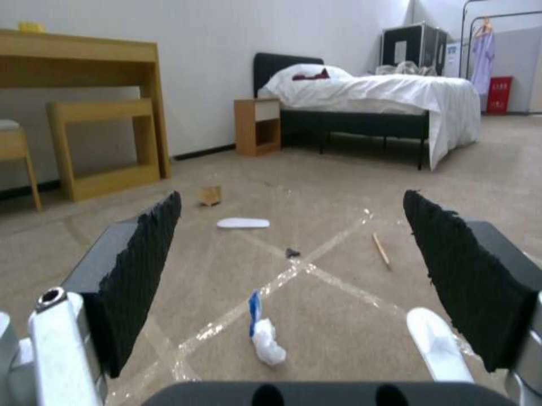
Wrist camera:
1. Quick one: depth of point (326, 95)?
About 2.66 m
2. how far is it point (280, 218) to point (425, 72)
About 1.84 m
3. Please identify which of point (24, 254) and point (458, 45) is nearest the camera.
Point (24, 254)
